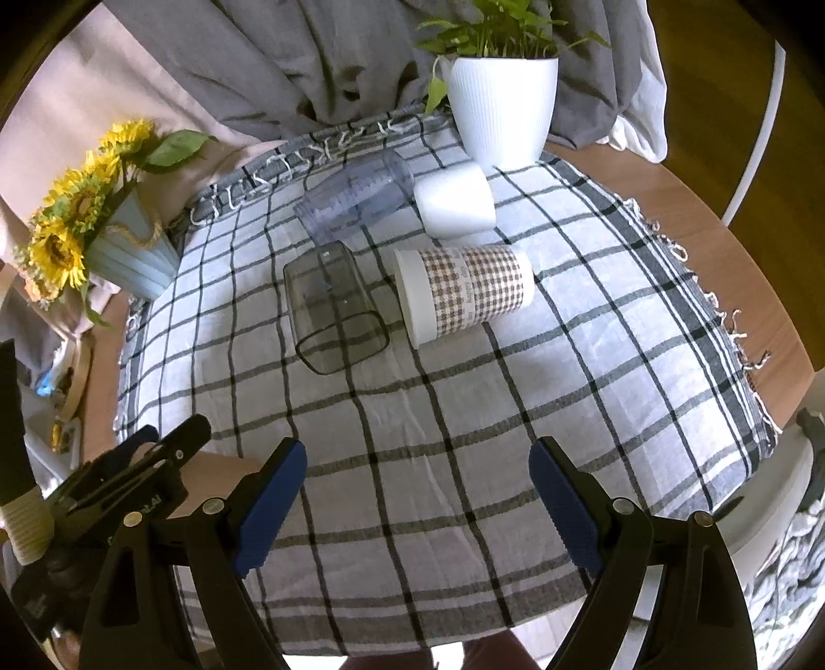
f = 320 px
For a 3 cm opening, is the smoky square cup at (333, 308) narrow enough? No.
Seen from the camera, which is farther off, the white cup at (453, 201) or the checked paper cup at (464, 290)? The white cup is farther.
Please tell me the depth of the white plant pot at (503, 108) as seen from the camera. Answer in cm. 25.5 cm from the camera.
